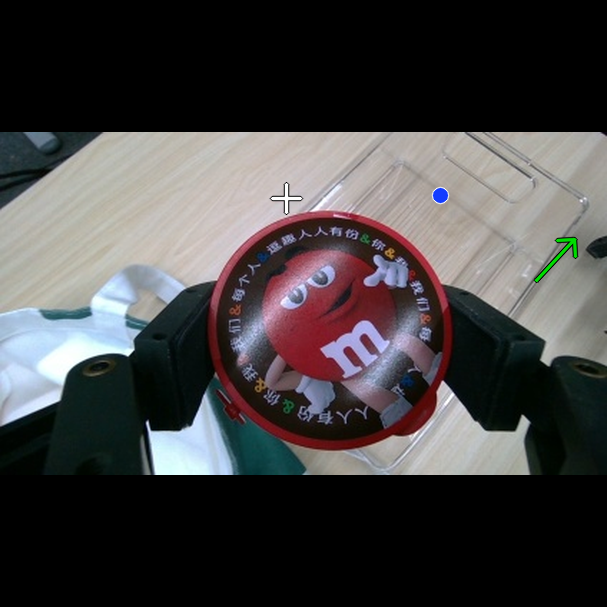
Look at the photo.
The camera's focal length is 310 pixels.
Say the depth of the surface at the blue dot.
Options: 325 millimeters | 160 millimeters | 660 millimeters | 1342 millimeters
325 millimeters
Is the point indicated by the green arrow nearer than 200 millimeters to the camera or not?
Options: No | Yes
No
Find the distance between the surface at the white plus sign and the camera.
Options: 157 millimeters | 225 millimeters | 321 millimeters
321 millimeters
